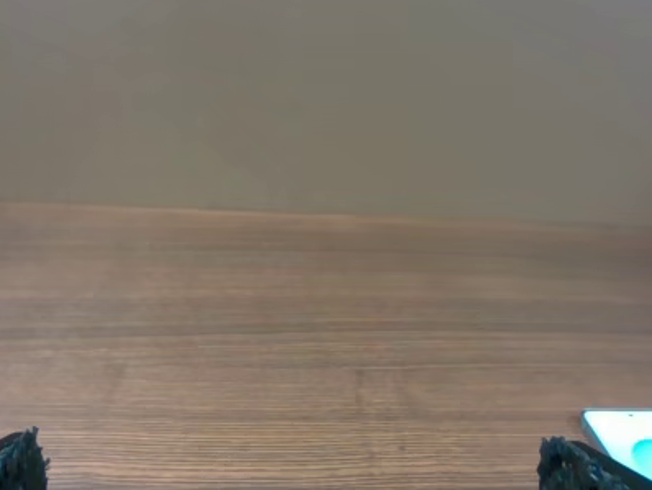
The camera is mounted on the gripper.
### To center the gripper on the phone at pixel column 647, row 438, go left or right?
Right.

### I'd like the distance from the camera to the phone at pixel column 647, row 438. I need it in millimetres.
339 millimetres.

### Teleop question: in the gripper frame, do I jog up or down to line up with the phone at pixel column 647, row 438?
Down.

